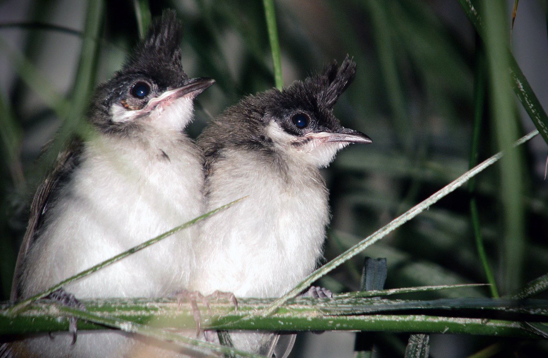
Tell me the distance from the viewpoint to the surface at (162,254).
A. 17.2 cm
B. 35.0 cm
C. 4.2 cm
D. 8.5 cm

A.

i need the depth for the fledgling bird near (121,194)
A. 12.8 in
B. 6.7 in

B.

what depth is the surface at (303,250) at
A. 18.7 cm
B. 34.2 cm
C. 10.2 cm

A.

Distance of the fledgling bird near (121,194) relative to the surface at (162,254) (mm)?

23 mm

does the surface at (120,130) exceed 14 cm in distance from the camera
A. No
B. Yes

B.

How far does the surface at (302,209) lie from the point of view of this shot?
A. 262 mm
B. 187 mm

B.

